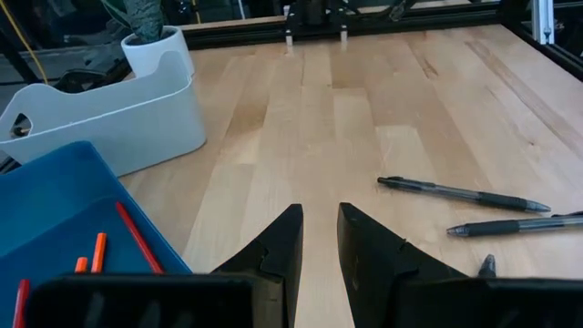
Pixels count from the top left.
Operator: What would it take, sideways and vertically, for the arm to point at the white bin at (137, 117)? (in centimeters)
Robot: 17.2 centimetres left; 0.0 centimetres up.
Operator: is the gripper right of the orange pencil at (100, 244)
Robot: Yep.
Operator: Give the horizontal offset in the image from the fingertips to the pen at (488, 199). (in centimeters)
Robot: 16.1 centimetres right.
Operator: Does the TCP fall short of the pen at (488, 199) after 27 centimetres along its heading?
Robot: Nope.
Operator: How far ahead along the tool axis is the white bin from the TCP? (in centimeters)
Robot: 20.2 centimetres.
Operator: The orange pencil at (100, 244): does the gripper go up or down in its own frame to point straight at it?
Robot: Down.
